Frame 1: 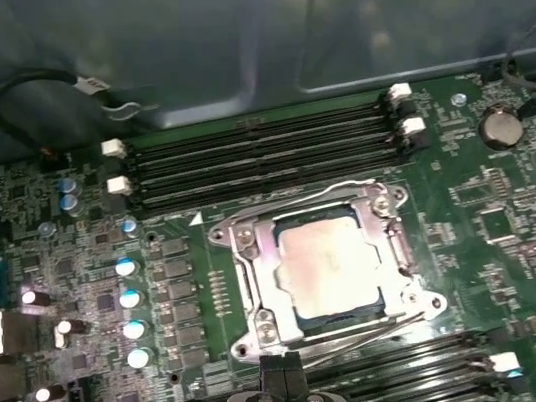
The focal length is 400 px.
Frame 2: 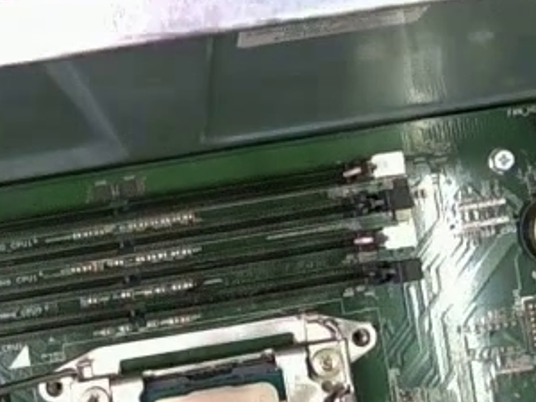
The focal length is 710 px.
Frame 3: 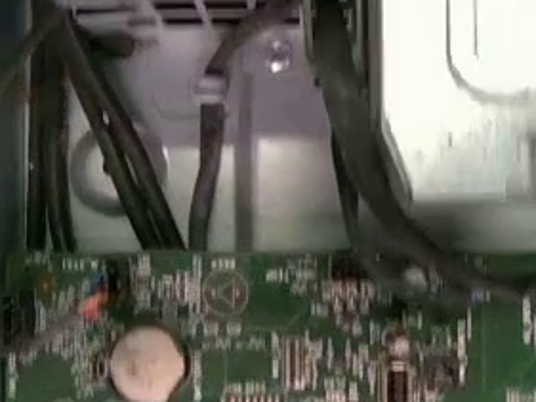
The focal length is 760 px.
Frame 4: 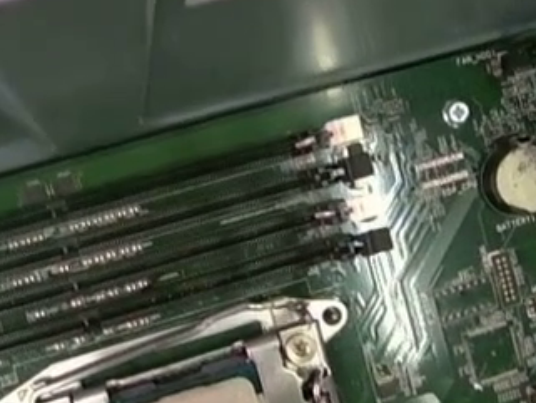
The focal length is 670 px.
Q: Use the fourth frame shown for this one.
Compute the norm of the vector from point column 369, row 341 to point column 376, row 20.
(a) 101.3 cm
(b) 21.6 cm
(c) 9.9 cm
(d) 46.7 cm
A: c
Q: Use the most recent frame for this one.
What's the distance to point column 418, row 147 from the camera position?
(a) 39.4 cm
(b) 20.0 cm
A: b
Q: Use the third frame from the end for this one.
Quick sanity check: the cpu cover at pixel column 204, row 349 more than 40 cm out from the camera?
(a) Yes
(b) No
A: b
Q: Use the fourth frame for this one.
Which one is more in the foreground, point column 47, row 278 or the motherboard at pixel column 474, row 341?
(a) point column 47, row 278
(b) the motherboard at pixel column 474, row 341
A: a
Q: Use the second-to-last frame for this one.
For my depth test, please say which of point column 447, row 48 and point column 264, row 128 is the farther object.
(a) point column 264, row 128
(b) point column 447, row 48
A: a
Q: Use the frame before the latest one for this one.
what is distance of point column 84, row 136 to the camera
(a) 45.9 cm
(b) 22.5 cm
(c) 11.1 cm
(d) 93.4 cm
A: b
